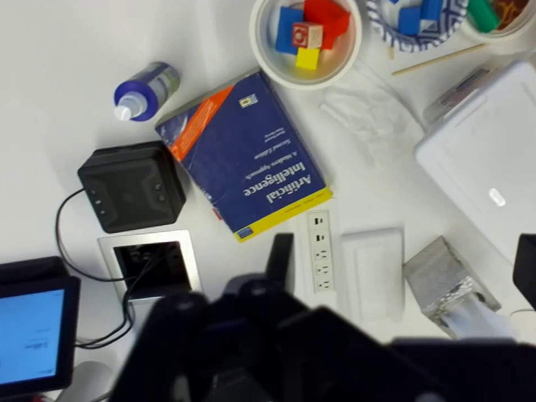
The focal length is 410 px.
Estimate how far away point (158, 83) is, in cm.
54.8
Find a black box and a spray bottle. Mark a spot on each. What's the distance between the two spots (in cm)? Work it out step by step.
Black box: pixel (129, 188), depth: about 62.8 cm
Spray bottle: pixel (149, 89), depth: about 51.8 cm
Offset in the image plane: about 14.5 cm
Depth offset = 62.8 - 51.8 = 11.0 cm
Distance = sqrt(offset in the image plane^2 + depth offset^2) = sqrt(14.5^2 + 11.0^2) = 18.2 cm
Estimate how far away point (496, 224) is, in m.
0.682
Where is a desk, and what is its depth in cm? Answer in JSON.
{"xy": [32, 72], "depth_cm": 59.8}
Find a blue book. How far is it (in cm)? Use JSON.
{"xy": [254, 151], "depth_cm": 65.5}
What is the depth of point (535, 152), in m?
0.625
